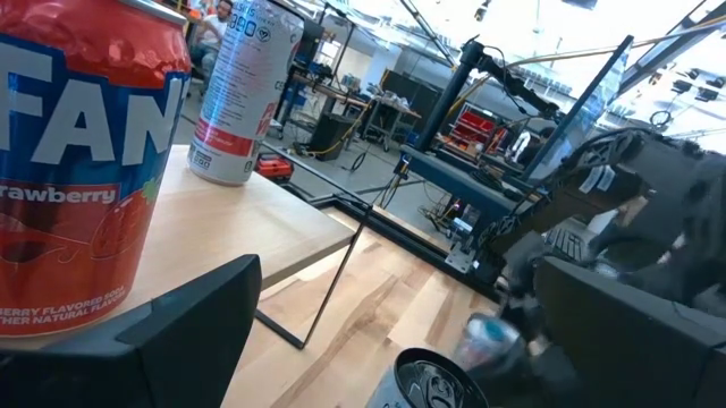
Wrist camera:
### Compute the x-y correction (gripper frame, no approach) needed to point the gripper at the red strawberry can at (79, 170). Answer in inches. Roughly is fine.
left: 4 in, then up: 1 in

